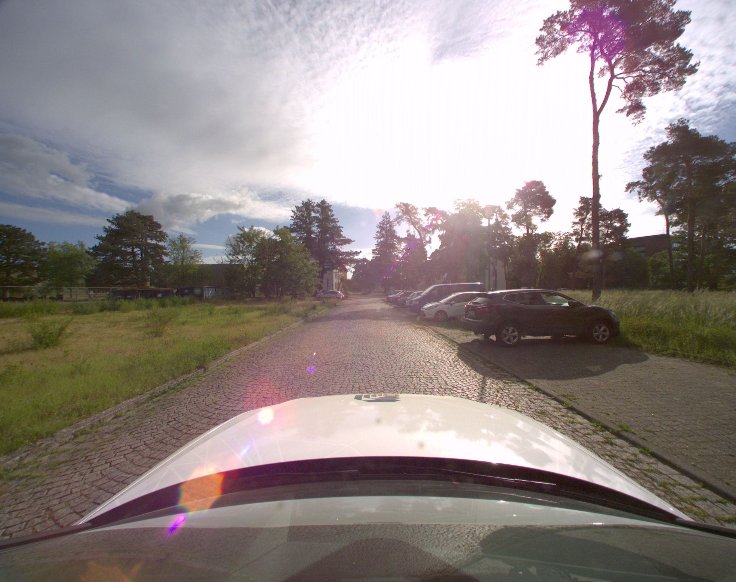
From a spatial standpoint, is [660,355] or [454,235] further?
[454,235]

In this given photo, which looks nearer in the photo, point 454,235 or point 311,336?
point 311,336

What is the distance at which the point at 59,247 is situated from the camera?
196ft

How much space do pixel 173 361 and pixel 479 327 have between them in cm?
740

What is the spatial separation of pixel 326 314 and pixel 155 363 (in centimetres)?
1328

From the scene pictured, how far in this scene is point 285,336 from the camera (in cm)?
985

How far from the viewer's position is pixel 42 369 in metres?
5.24

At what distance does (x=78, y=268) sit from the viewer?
200 feet

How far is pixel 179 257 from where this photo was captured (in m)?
58.2

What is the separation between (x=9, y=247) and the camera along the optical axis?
62.4m

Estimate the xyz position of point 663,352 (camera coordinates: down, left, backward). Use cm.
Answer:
(146, -682, -647)

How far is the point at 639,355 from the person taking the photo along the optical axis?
6.30 metres

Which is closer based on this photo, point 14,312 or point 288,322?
point 288,322

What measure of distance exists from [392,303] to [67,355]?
27.5 meters

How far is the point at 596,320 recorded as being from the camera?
781cm

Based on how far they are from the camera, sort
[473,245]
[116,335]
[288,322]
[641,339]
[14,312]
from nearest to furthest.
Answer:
[641,339]
[116,335]
[288,322]
[14,312]
[473,245]

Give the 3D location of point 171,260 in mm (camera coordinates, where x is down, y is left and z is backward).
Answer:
(-6311, 44562, -60898)

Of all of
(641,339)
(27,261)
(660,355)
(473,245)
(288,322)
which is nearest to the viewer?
(660,355)

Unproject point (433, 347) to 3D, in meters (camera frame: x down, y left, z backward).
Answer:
(1.54, -1.62, -7.45)

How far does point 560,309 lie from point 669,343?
2.28 m

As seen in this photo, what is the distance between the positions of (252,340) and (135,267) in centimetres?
6281

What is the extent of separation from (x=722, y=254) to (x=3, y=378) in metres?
114

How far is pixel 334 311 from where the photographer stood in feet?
67.9
